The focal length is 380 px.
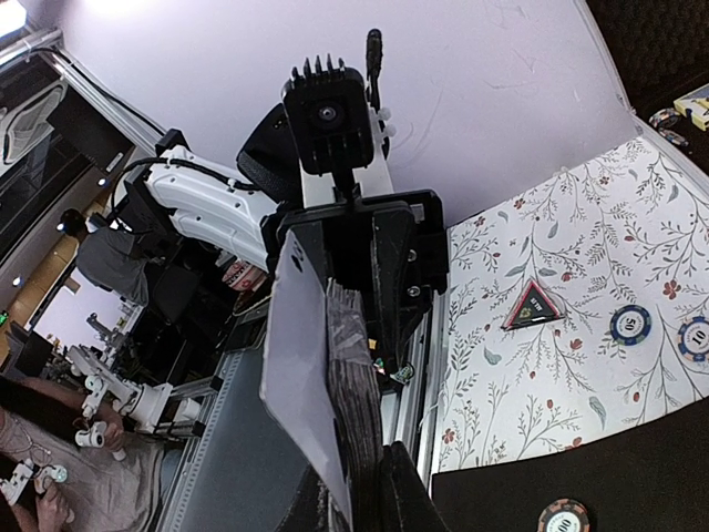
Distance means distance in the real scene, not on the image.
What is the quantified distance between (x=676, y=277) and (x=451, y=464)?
0.271m

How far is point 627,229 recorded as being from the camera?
1.060 ft

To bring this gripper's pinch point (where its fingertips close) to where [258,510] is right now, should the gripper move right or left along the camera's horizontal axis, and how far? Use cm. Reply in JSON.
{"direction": "left", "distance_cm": 13.7}

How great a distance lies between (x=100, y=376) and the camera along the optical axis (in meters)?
0.763

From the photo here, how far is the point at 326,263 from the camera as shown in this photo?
6.62 inches

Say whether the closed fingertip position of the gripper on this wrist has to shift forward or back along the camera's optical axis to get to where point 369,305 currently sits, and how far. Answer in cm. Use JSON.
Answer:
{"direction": "forward", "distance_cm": 11.2}

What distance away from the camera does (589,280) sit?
0.327m

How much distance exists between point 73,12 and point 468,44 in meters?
0.662

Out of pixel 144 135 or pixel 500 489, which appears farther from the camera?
pixel 144 135

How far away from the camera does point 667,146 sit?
0.305 metres

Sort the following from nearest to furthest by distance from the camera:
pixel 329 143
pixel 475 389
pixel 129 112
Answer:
pixel 329 143, pixel 475 389, pixel 129 112

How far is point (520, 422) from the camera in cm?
29.2

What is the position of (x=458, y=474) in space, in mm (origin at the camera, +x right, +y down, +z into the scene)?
(91, 190, 296)

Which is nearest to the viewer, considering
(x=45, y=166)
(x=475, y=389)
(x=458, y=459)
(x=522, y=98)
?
(x=458, y=459)

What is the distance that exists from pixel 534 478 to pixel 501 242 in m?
0.291

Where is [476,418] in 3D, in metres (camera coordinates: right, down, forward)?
(0.114, 0.146, 0.327)

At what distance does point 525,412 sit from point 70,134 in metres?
0.962

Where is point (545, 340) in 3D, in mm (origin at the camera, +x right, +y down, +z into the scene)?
(181, 73, 326)

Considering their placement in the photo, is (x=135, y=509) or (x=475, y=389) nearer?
(x=475, y=389)

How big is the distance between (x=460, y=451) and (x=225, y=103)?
0.573m

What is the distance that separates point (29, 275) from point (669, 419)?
5.303 metres

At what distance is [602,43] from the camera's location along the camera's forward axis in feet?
1.032

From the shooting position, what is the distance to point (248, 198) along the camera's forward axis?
13.99 inches

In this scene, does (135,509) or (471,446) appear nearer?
(471,446)

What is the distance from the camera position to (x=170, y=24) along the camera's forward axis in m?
0.448

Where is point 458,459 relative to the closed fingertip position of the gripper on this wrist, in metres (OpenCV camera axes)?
(0.093, 0.129, 0.218)

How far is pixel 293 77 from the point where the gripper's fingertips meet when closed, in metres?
0.144
